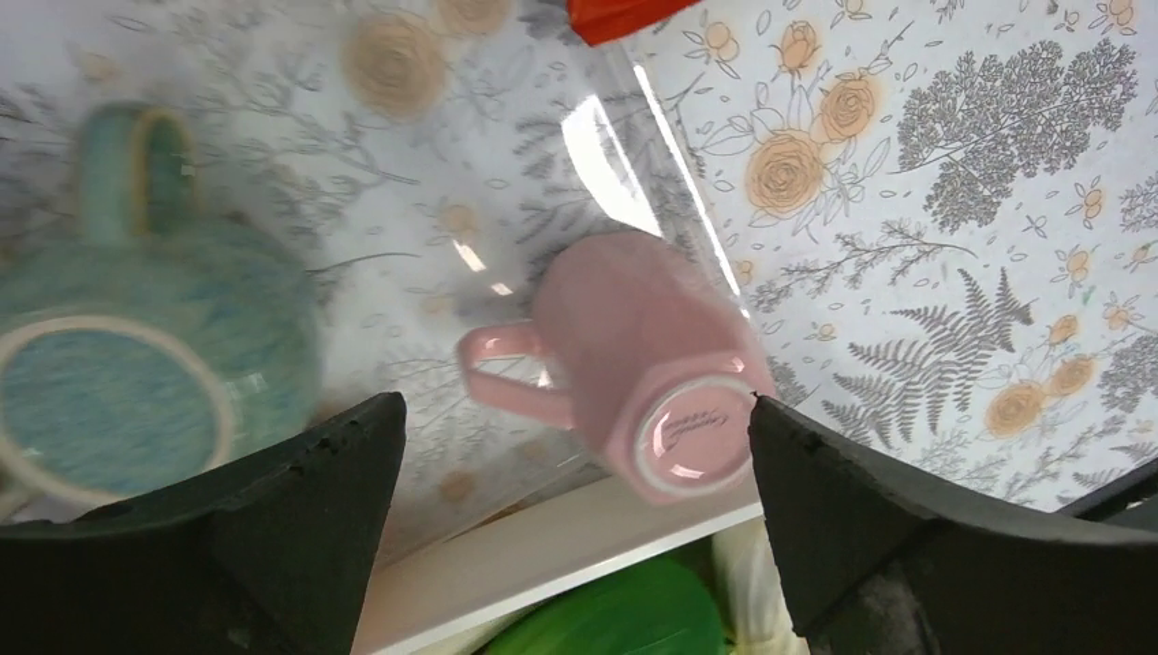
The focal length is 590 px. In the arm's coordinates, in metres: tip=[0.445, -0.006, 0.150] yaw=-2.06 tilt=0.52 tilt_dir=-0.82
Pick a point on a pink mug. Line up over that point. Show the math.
Pink mug: at (645, 340)
Going straight down, the gripper lands at: (521, 264)
Offset right in the picture ≈ 0.031 m
Offset up in the picture ≈ -0.001 m
Picture right, in the arm's axes = (cos(yaw), sin(yaw)) = (cos(-2.06), sin(-2.06)) = (-0.470, -0.883)
Picture up, in the arm's axes = (-sin(yaw), cos(yaw)) = (0.883, -0.470)
Move = offset right × picture right + offset up × picture up = 0.031 × (-0.470, -0.883) + (-0.001) × (0.883, -0.470) = (-0.015, -0.027) m
Goal = tip + move = (0.445, -0.006) + (-0.015, -0.027) = (0.430, -0.033) m
Distance to move = √((-0.015)² + (-0.027)²) = 0.031 m
Lined up before moving (within 0.02 m)? 0.031 ≥ 0.02, so no
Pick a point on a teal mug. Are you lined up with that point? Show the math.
Teal mug: at (163, 362)
Going straight down, the gripper lands at: (521, 264)
Offset right in the picture ≈ -0.119 m
Offset up in the picture ≈ -0.003 m
Picture right, in the arm's axes = (cos(yaw), sin(yaw)) = (cos(-2.06), sin(-2.06)) = (-0.470, -0.883)
Picture up, in the arm's axes = (-sin(yaw), cos(yaw)) = (0.883, -0.470)
Move = offset right × picture right + offset up × picture up = -0.119 × (-0.470, -0.883) + (-0.003) × (0.883, -0.470) = (0.053, 0.106) m
Goal = tip + move = (0.445, -0.006) + (0.053, 0.106) = (0.498, 0.100) m
Distance to move = √(0.053² + 0.106²) = 0.119 m
Lined up (within 0.02 m)? 0.119 ≥ 0.02, so no
